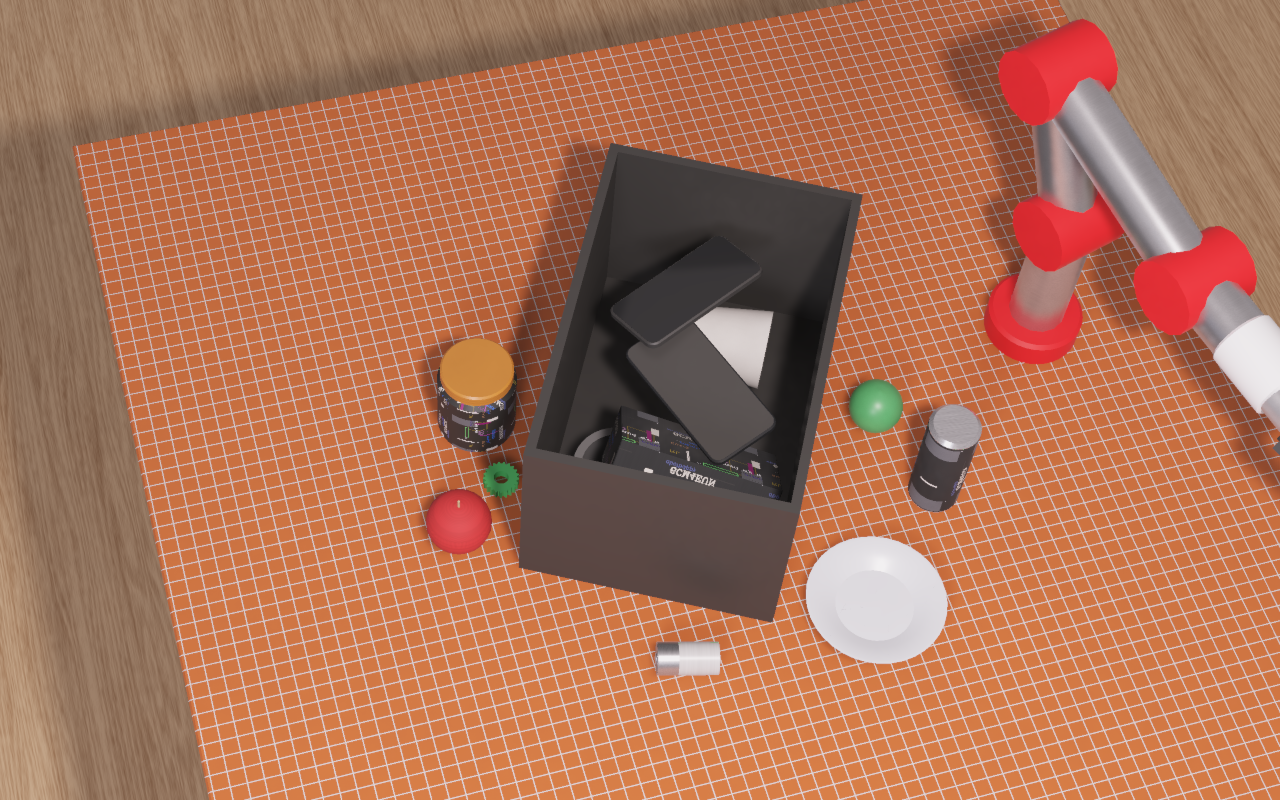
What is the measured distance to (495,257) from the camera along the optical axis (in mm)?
2457

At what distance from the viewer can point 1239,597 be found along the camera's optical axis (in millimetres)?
2289

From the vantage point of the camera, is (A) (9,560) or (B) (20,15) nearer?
(A) (9,560)

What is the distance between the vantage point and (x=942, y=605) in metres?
2.243

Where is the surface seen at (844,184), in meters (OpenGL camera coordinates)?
(0.232, 0.244, -2.543)

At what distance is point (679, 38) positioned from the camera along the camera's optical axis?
104.09 inches

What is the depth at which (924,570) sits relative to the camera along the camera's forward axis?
2.265 meters

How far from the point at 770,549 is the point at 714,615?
0.492ft

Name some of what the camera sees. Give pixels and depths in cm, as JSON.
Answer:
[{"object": "gear", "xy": [499, 487], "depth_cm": 229.0}, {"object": "jar", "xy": [476, 395], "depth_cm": 223.7}]

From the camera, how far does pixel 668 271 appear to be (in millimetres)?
2275

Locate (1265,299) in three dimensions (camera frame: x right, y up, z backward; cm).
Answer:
(100.3, 16.1, -360.1)

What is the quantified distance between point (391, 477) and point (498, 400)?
0.475ft

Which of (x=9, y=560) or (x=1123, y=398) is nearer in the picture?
(x=1123, y=398)

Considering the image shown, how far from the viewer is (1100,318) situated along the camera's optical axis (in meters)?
2.465

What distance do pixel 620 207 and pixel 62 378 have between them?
134.9 cm

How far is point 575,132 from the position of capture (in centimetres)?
255.8

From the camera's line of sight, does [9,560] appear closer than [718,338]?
No

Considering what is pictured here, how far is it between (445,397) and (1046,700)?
66.8 cm
